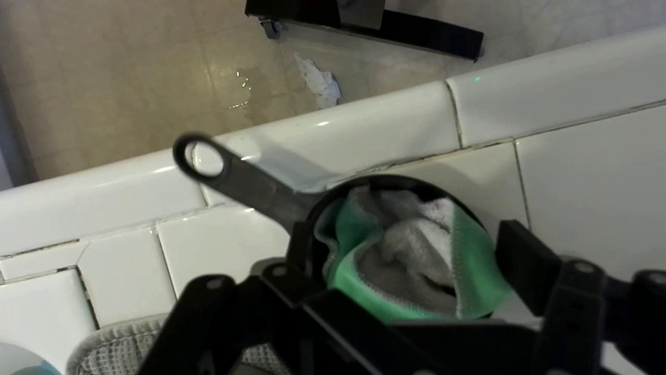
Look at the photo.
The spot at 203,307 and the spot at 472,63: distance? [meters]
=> approx. 1.163 meters
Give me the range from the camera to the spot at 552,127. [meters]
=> approx. 0.216 meters
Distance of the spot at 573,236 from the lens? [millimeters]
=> approx. 224 millimeters
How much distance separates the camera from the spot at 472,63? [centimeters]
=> approx. 110.5 centimeters
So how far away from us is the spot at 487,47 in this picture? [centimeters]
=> approx. 112.4 centimeters
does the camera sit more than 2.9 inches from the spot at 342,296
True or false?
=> true
